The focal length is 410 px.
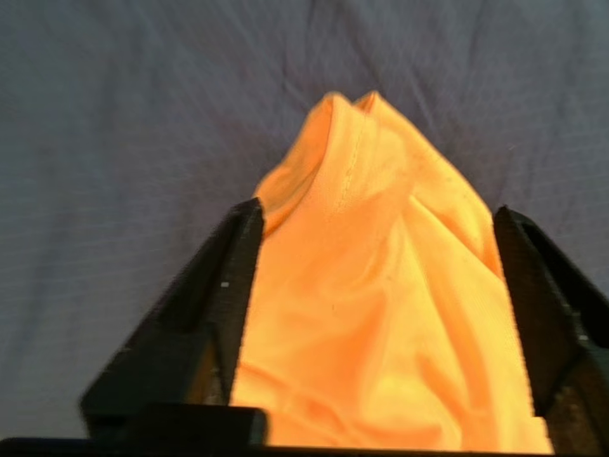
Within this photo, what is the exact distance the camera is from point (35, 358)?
20.1 cm

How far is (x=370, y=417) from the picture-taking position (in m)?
0.20

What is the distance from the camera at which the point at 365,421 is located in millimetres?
204

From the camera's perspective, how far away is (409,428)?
0.674ft

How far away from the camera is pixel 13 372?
7.90 inches
